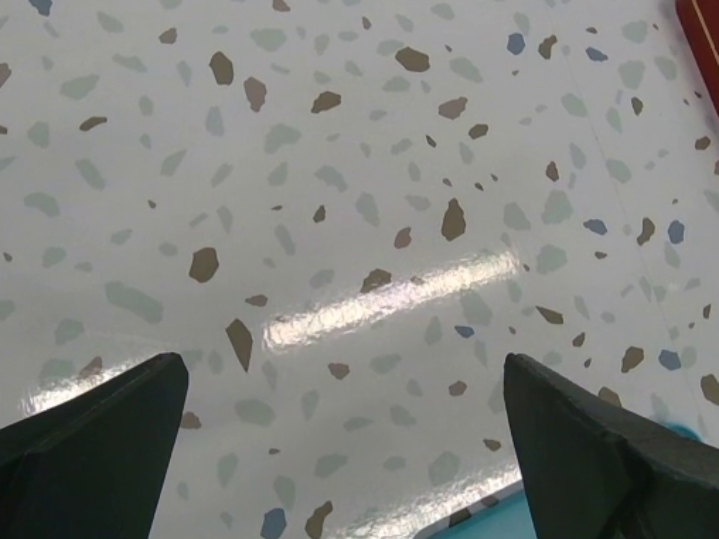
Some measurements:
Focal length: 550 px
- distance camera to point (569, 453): 0.100 meters
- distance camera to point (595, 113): 0.349 meters
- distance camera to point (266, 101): 0.312 meters
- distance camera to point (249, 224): 0.297 meters
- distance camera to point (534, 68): 0.347 meters
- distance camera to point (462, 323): 0.306 meters
